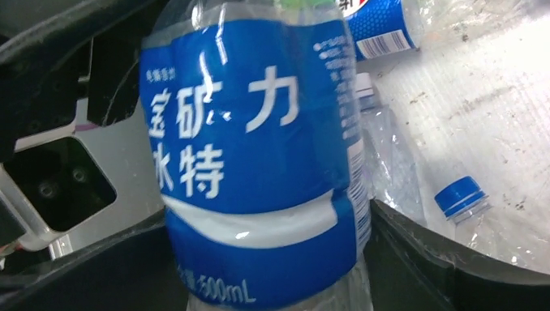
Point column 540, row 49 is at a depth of 23.2 centimetres.
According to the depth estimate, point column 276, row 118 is 7.4 centimetres from the camera.
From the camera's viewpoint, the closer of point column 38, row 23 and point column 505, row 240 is point column 38, row 23.
